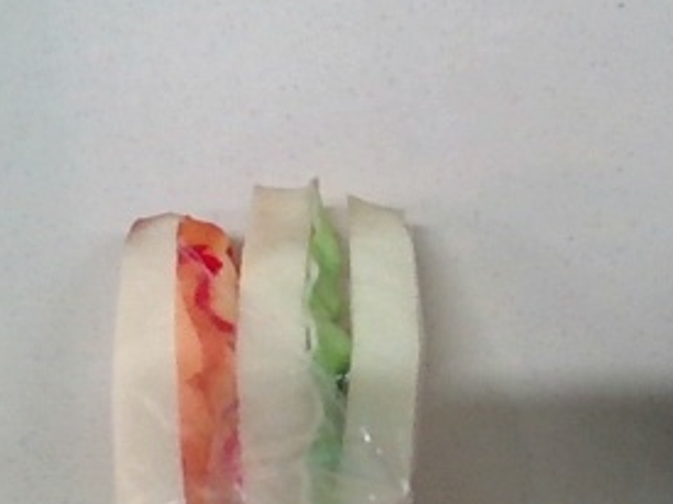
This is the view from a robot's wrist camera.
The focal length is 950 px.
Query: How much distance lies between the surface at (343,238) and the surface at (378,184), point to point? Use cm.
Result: 1.4
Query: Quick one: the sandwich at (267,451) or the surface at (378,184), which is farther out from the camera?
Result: surface at (378,184)
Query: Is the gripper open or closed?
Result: No gripper fingers are visible in the photo, so it can't be told.
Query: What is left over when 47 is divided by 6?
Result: A remainder of 5
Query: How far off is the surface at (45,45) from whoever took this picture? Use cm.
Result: 20.1
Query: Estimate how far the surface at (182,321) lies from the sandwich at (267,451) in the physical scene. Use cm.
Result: 3.1
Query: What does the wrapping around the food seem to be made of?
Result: Clear plastic film
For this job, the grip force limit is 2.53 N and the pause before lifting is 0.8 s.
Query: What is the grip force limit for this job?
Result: The grip force limit is 2.53 N.
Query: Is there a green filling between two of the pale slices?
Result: Yes, there is a green filling between two of the slices.
